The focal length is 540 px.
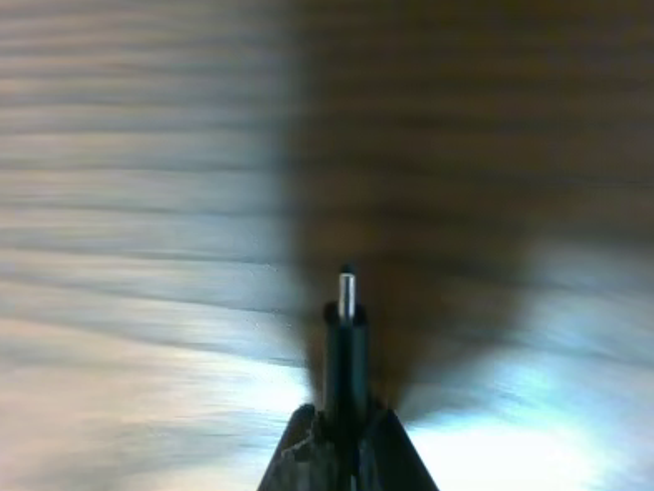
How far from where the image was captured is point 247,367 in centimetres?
10.2

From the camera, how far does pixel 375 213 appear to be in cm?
8.4

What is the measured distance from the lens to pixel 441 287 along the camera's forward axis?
0.087m

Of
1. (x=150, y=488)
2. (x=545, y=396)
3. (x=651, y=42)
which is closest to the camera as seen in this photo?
(x=651, y=42)

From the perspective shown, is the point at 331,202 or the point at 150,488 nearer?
the point at 331,202

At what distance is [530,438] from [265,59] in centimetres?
7.7

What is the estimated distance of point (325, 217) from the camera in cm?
8.7

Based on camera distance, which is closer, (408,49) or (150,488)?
(408,49)

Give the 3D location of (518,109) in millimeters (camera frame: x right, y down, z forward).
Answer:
(26, -19, 74)

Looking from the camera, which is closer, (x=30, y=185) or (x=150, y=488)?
(x=30, y=185)

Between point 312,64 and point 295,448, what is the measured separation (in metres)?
0.056

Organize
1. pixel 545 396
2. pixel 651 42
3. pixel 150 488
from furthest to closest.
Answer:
1. pixel 150 488
2. pixel 545 396
3. pixel 651 42

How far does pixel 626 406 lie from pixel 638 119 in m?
0.047

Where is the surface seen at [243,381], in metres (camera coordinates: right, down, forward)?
(-0.016, 0.026, 0.104)

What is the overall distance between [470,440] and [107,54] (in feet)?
0.294

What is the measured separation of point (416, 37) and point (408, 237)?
0.096ft

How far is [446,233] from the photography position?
83 mm

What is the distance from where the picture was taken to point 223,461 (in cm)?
11.4

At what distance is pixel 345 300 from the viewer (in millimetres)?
89

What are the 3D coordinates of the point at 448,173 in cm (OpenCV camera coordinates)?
(1.8, -1.0, 7.9)

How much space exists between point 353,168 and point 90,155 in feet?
0.149

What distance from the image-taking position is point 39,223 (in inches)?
3.94

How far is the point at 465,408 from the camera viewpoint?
0.095m
